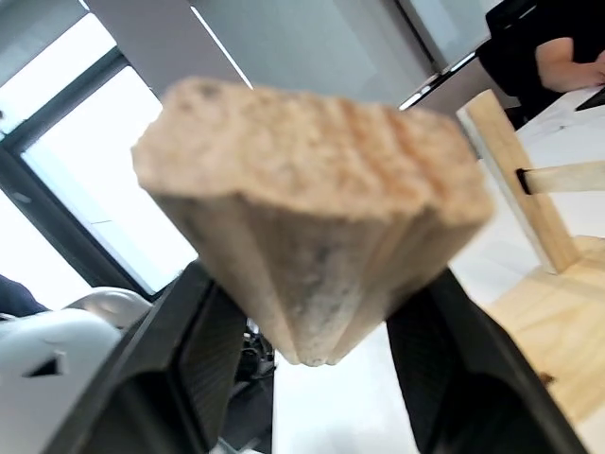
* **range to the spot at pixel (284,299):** 0.06m
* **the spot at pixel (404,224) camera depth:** 0.05m
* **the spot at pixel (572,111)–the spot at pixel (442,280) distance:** 0.97m
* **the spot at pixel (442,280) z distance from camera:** 0.07m
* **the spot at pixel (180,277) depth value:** 0.07m
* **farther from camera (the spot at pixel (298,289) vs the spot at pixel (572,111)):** The spot at pixel (572,111)
